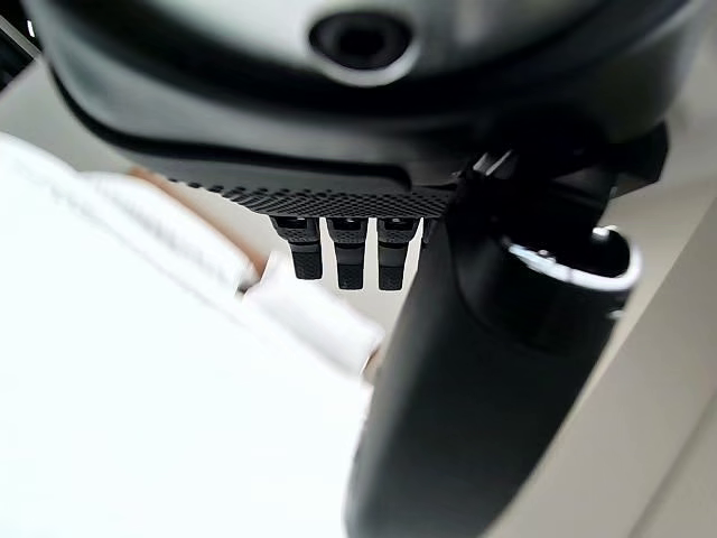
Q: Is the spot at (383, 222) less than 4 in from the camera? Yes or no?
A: No.
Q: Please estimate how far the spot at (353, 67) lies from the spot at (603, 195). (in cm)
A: 4.8 cm.
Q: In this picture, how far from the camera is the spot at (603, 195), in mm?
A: 60 mm.
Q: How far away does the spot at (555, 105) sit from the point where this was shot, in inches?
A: 2.1 in.
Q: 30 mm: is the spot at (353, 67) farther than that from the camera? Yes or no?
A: Yes.
